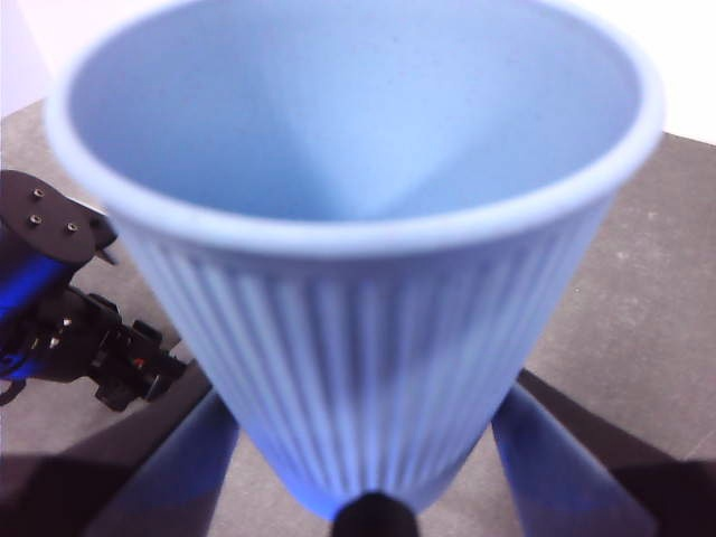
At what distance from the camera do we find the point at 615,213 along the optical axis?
576mm

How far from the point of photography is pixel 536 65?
8.5 cm

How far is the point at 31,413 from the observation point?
41.7 centimetres

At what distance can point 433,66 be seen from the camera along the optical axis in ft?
0.32

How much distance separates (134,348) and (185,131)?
1.180 ft

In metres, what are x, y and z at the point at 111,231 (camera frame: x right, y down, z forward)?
(-0.188, -0.026, 0.374)

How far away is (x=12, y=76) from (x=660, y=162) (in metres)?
1.12

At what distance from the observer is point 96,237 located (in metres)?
0.35

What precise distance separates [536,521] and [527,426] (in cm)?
1.8

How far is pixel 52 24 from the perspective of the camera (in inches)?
38.83

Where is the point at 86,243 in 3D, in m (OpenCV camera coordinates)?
(-0.183, -0.015, 0.331)

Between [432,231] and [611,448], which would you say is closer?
[432,231]

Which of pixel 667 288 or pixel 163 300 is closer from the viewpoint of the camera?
pixel 163 300

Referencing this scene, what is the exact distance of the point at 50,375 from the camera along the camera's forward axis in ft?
1.18

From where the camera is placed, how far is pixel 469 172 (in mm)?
105

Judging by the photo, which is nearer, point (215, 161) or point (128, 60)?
point (128, 60)

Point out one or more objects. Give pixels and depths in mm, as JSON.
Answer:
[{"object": "cup", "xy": [358, 270], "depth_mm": 48}]

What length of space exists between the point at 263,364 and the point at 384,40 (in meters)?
0.07
